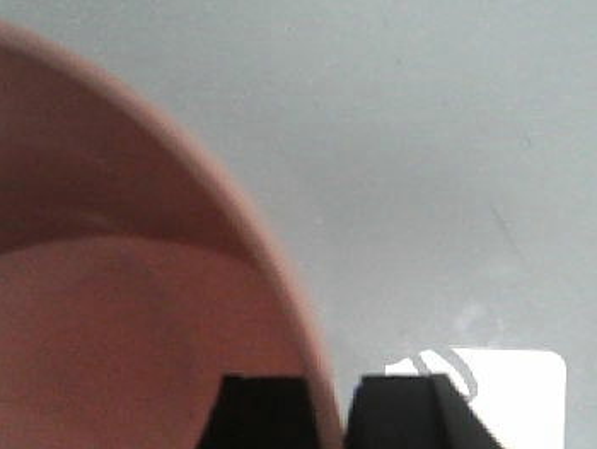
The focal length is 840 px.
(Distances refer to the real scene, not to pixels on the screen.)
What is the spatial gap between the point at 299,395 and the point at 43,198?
0.280 ft

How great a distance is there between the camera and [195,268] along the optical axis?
0.18 m

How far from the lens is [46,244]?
17.7 cm

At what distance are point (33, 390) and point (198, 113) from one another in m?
0.08

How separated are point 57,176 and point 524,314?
0.417 ft

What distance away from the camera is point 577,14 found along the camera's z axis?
0.22 meters

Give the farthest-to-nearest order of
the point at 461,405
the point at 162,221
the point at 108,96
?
the point at 108,96, the point at 162,221, the point at 461,405

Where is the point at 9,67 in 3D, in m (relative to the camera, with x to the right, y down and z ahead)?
(-0.049, -0.026, 0.143)

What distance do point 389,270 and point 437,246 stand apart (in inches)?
0.56

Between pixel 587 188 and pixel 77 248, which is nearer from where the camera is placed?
pixel 77 248

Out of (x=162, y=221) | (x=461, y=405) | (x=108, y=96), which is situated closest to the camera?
(x=461, y=405)

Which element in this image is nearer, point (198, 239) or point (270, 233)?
point (198, 239)

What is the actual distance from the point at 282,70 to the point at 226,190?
0.117ft

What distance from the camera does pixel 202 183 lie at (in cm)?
20.7

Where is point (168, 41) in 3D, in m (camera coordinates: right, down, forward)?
(-0.033, -0.047, 0.216)

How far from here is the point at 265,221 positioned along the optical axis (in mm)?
213

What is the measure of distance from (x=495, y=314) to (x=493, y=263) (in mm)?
14

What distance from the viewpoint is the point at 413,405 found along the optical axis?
0.338ft

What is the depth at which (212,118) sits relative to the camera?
21.8 cm

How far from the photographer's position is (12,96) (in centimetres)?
14.7

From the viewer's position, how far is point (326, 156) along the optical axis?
220 millimetres

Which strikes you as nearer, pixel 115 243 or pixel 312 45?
pixel 115 243

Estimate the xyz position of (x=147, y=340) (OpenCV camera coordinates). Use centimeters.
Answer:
(-3.1, 2.4, 17.5)
